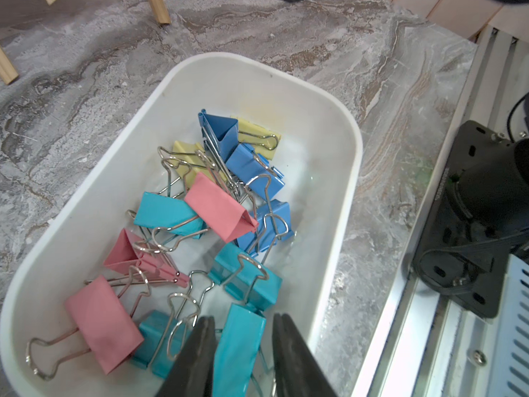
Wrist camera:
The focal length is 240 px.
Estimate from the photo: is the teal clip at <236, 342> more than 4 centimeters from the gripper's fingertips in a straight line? Yes.
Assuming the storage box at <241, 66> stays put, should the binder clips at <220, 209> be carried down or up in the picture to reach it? up
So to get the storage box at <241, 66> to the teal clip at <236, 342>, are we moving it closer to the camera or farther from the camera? closer
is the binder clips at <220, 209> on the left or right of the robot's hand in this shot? left
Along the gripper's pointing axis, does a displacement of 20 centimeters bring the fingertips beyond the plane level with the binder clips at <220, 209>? Yes.
